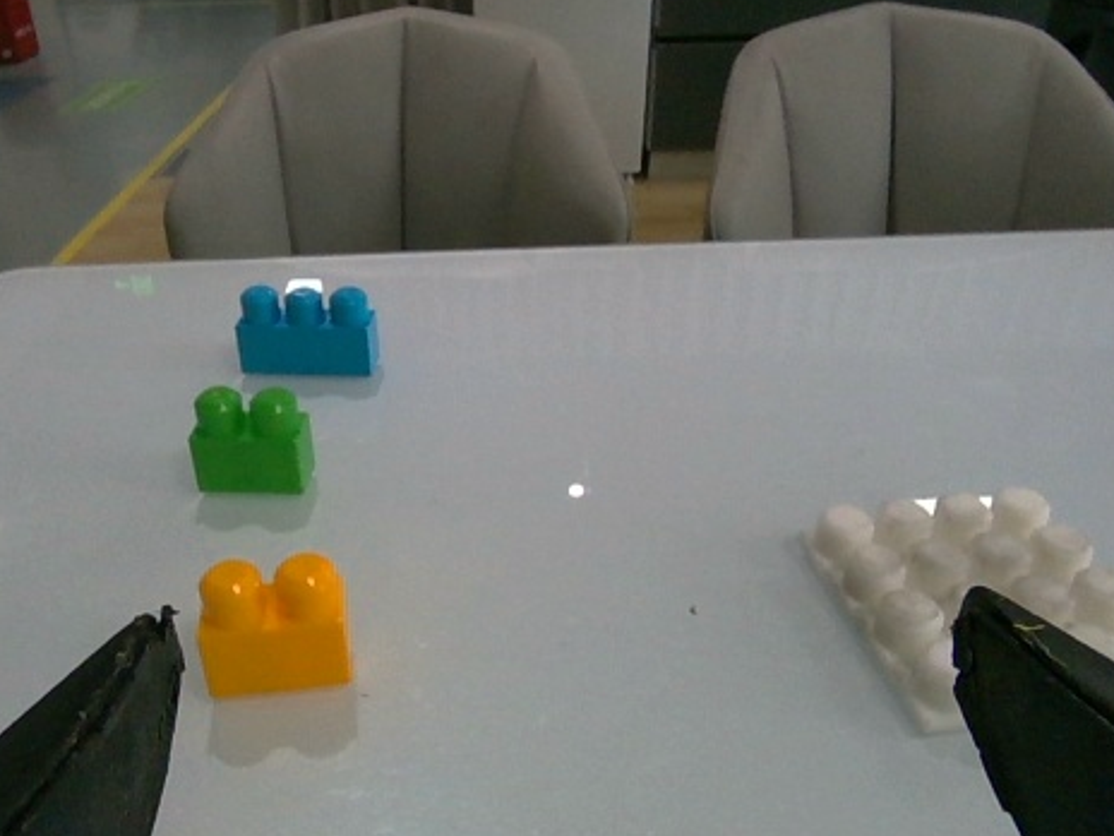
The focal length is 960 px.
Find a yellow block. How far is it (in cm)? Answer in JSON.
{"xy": [274, 623], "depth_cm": 40.6}
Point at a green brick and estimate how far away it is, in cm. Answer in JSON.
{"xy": [255, 438], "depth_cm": 53.4}
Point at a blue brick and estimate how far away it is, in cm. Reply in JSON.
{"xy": [306, 327], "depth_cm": 66.0}
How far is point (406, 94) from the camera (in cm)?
103.1
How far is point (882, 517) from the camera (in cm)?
49.0
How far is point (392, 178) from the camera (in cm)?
106.1
